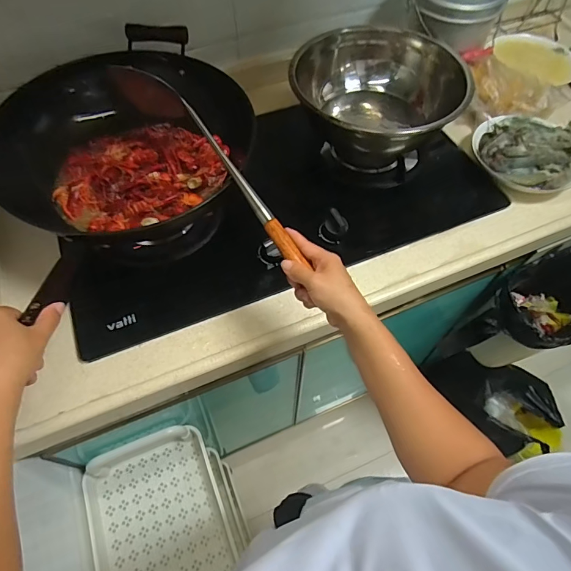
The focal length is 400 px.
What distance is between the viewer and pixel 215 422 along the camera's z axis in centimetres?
124.3

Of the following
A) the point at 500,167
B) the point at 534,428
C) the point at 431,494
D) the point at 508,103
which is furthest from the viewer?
the point at 534,428

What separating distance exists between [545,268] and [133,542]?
996mm

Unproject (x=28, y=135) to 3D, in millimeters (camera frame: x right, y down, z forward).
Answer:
(-346, -202, 535)

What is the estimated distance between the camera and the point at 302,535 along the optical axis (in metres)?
0.251

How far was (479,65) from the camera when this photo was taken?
76.4 cm

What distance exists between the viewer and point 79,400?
528 mm

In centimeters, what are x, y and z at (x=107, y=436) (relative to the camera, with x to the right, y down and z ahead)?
(-33.2, 28.1, 74.0)

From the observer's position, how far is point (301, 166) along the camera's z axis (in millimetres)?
772

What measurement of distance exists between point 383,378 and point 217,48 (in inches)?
30.08

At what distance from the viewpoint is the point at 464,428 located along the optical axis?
0.381 m

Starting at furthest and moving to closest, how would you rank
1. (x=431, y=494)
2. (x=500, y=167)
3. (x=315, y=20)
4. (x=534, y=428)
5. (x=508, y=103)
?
1. (x=534, y=428)
2. (x=315, y=20)
3. (x=508, y=103)
4. (x=500, y=167)
5. (x=431, y=494)

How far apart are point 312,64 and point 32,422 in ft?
2.221

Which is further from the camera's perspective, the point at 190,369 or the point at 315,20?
the point at 315,20

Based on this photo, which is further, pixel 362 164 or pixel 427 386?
pixel 362 164

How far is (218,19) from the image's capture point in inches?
30.89

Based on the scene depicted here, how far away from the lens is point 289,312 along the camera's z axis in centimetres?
59.1

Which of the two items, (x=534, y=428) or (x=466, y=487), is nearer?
(x=466, y=487)

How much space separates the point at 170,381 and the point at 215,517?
32.5 centimetres

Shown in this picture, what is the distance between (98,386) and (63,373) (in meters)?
0.053

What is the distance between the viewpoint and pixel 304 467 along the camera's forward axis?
123.5cm

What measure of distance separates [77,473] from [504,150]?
94.7cm

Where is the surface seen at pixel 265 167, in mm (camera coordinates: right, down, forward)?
(-40, -228, 769)
